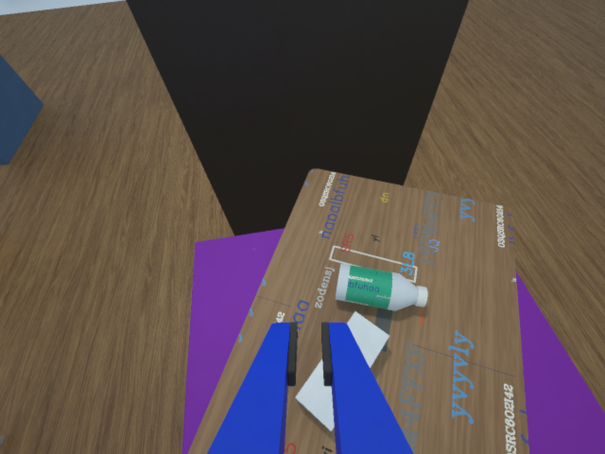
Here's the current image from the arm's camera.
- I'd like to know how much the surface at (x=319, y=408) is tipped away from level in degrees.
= 0
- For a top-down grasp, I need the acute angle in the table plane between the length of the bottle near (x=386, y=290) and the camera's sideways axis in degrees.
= 12
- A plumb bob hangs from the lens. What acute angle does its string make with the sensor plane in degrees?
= 56
